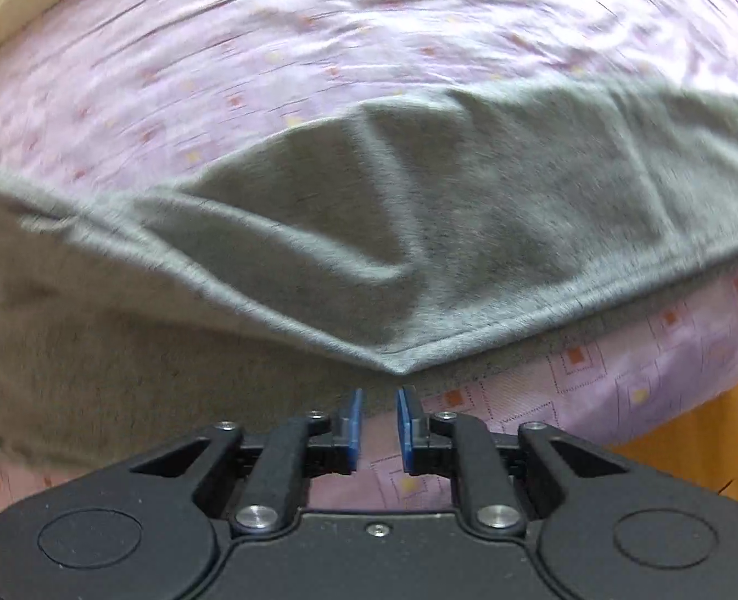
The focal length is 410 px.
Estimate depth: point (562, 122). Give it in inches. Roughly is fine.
Approximately 10 in
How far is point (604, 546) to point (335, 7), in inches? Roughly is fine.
Approximately 17 in
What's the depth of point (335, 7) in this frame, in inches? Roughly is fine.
Approximately 13 in
